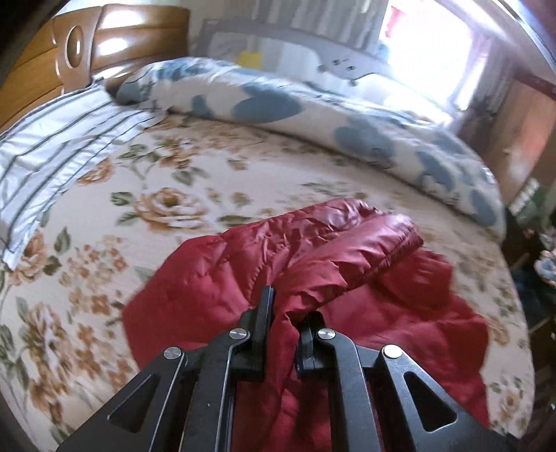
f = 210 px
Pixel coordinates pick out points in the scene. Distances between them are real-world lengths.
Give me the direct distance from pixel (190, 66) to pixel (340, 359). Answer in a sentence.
They're about 106.0 centimeters apart.

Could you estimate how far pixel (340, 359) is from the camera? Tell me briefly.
6.2 centimeters, roughly.

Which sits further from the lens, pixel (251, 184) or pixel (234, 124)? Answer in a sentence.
I'd go with pixel (234, 124).

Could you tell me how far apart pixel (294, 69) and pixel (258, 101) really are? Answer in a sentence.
My estimate is 85.7 centimeters.

